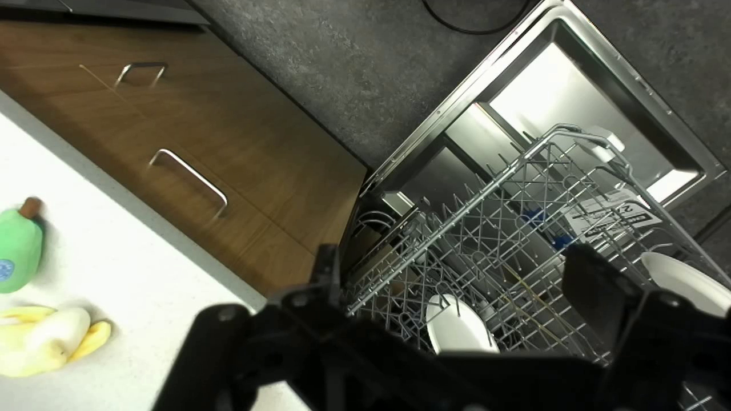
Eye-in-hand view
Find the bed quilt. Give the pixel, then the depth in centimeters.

Not in the image

Locate the counter with one point.

column 132, row 268

At which pixel can you see a white round plate, and how far away, in centimeters?

column 456, row 326, 66.7 centimeters

Where along the depth axis is the dishwasher at column 548, row 86, counting from the camera?

96.6 centimeters

I want to know how far the spot at column 453, row 220 is from the camera.

53.4 centimeters

